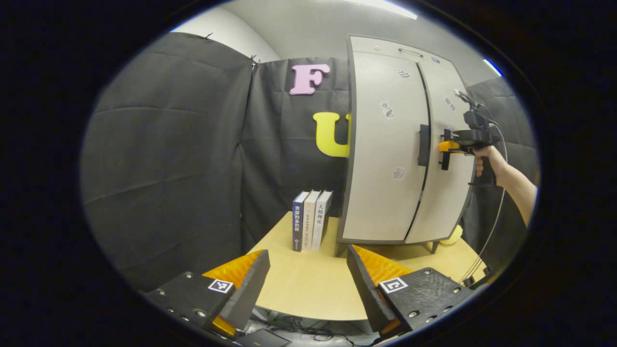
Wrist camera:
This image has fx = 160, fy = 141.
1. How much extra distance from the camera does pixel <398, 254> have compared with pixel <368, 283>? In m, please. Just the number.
0.437
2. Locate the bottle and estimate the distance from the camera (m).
not in frame
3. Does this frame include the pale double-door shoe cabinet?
yes
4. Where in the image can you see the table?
<308, 289>
